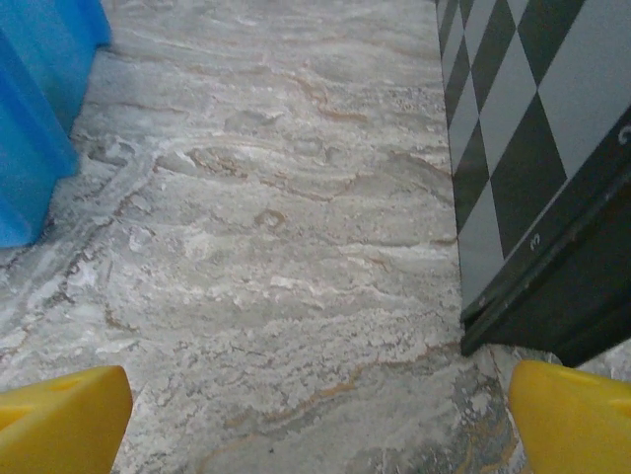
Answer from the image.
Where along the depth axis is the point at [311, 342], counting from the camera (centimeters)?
15.5 centimeters.
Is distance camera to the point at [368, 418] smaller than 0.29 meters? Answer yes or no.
Yes.
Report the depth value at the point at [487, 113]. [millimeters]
165 millimeters.
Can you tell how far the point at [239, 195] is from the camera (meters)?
0.200 meters.
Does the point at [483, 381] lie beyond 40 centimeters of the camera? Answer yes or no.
No.
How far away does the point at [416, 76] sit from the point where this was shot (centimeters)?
26.7 centimeters.
